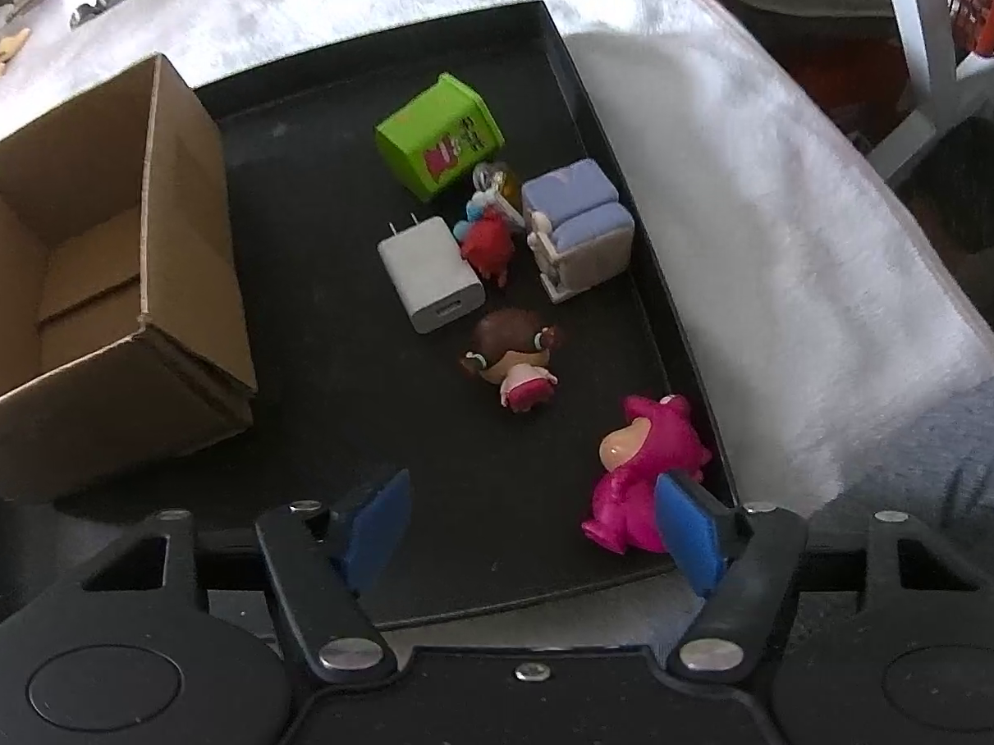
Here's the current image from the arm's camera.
When a scanner sweeps this picture from top to bottom, does it reach the white charger earlier than the green toy house? Answer: No.
Using top-left origin pixel coordinates, which of the white charger or the green toy house has the minimum vertical coordinate? Answer: The green toy house.
